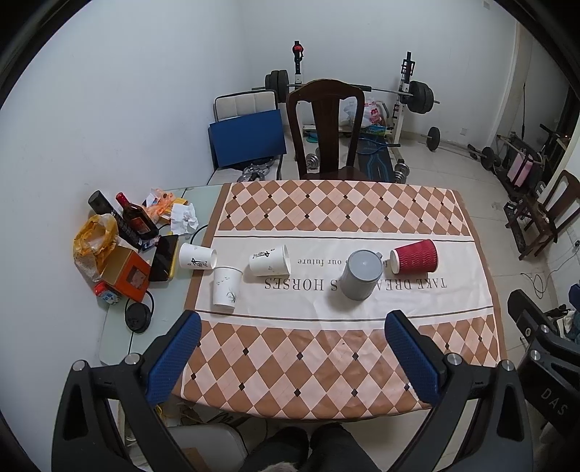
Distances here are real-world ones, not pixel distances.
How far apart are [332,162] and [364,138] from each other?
0.95 m

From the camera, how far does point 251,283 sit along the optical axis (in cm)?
57.1

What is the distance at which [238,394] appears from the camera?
41.4 cm

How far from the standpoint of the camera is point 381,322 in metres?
0.48

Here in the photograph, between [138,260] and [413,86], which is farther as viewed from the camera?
[413,86]

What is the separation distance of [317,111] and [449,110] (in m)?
2.14

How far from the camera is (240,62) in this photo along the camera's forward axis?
1.45 metres

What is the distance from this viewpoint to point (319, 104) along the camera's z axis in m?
0.99

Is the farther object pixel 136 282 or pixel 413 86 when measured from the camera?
pixel 413 86

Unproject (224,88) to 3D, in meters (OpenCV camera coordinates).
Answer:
(-0.494, -1.156, 1.272)

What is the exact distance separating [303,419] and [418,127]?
294.9 cm

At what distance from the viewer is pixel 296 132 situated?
108.7 cm

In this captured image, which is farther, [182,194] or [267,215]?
[182,194]

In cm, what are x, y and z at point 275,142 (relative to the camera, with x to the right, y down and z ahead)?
(-10.4, -66.1, 130.8)

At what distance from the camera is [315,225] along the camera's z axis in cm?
65.8

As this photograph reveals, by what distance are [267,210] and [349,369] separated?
0.52 m

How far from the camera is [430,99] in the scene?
1.41m
